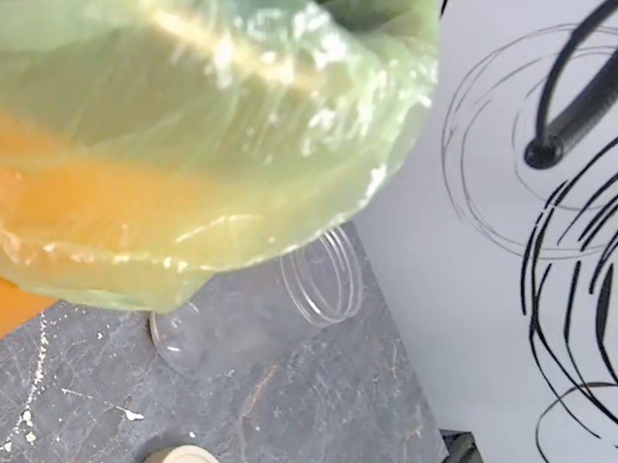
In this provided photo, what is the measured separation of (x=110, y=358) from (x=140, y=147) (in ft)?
1.08

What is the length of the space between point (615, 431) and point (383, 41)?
27.60 inches

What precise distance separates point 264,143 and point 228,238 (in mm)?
22

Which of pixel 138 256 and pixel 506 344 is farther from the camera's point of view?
pixel 506 344

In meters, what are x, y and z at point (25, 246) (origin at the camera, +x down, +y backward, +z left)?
(0.001, -0.104, 0.049)

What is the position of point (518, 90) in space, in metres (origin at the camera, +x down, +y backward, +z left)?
(-0.120, -0.747, -0.181)

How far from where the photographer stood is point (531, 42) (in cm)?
73.9

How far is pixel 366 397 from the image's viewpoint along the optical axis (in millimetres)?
651

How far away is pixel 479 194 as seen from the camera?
77.1 centimetres

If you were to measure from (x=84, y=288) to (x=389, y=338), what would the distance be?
0.64 m

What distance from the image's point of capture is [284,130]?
0.11 meters

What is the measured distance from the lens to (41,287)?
0.380 ft

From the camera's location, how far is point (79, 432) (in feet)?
1.16

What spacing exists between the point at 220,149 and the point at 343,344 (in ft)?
1.85

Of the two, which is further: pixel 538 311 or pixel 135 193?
pixel 538 311

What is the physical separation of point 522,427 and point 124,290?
732mm

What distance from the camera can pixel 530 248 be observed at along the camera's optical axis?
75.9cm

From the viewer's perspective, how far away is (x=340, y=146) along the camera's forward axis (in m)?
0.12

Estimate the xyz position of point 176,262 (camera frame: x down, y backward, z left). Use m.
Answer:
(0.005, -0.120, 0.024)

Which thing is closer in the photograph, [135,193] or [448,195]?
[135,193]

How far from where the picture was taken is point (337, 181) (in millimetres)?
127
